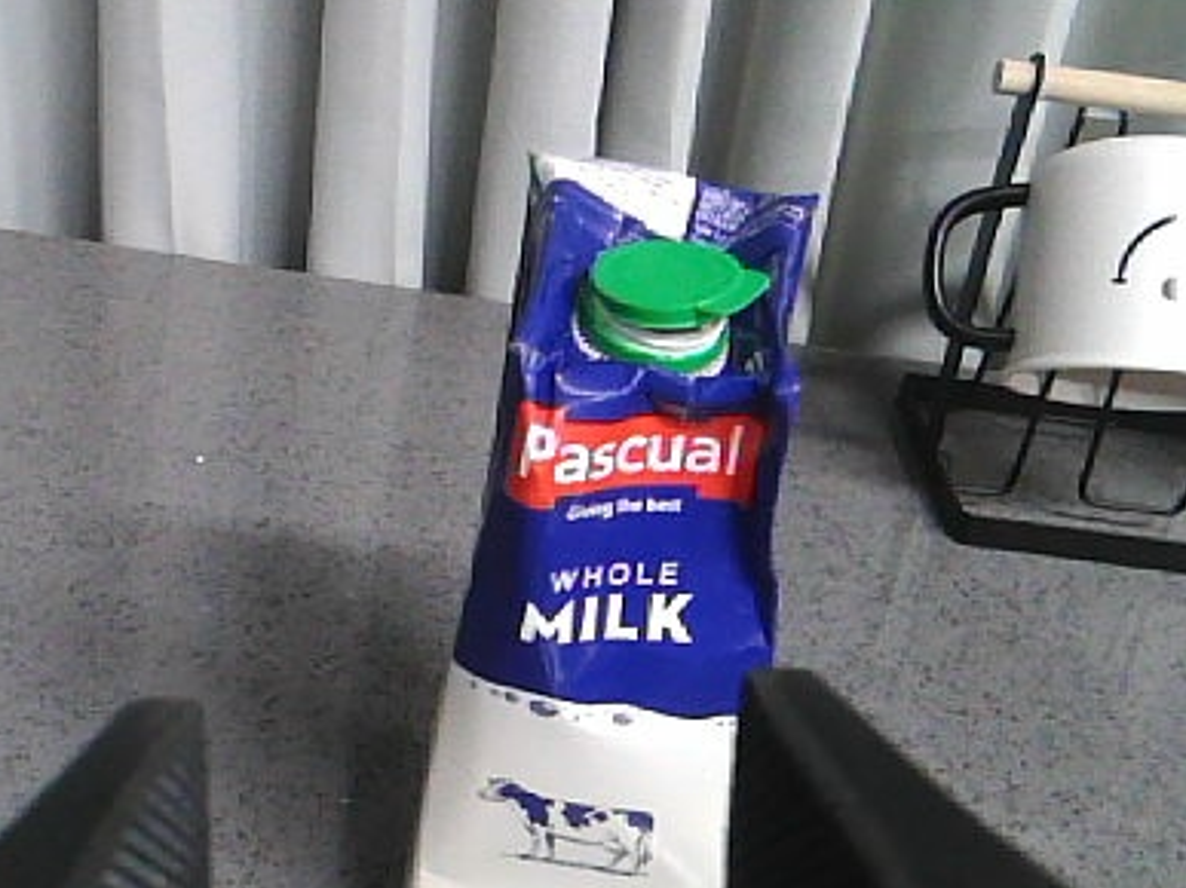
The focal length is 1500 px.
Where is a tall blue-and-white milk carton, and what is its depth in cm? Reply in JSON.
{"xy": [611, 656], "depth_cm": 31.0}
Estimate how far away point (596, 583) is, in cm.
30.5
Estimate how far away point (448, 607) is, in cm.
52.3
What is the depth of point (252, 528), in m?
0.55
